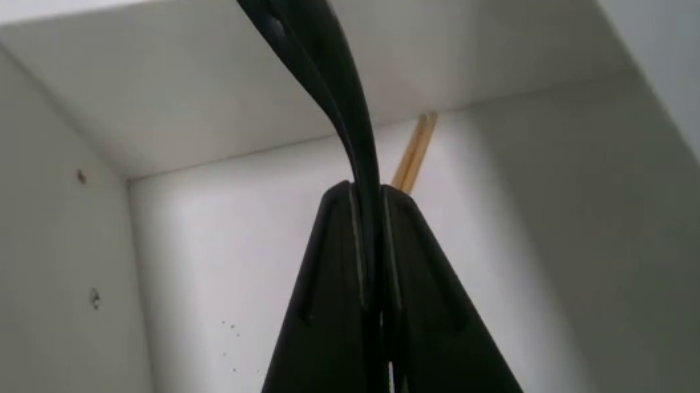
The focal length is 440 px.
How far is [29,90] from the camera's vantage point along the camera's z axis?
0.182m

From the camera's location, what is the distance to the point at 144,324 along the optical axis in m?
0.252

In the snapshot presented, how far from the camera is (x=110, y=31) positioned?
7.01 inches

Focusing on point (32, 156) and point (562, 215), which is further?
point (562, 215)

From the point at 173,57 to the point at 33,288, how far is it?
0.366 ft

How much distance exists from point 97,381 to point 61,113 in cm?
12.6

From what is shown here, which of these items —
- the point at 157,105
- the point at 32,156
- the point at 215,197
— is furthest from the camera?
the point at 215,197

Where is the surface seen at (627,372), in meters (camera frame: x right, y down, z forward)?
(0.179, 0.114, 0.282)

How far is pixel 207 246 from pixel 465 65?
7.84 inches

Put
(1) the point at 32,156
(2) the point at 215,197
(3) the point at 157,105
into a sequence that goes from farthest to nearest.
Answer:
1. (2) the point at 215,197
2. (3) the point at 157,105
3. (1) the point at 32,156

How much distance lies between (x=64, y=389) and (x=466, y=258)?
243 millimetres

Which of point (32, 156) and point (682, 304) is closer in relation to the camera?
point (32, 156)

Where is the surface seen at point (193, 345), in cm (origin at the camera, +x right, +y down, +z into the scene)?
(-9.5, 9.0, 25.5)

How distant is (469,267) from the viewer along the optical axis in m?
0.304

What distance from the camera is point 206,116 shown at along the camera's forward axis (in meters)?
0.239

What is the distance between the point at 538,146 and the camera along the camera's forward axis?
0.342 m

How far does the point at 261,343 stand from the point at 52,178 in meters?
0.146

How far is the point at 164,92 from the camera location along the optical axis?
213 mm

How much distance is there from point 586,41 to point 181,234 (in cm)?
29.1

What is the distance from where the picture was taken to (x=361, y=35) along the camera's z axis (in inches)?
8.72

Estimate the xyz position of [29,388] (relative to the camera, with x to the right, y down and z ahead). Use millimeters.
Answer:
(-105, 63, 136)

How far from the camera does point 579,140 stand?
1.131 feet

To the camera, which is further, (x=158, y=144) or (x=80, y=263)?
(x=158, y=144)
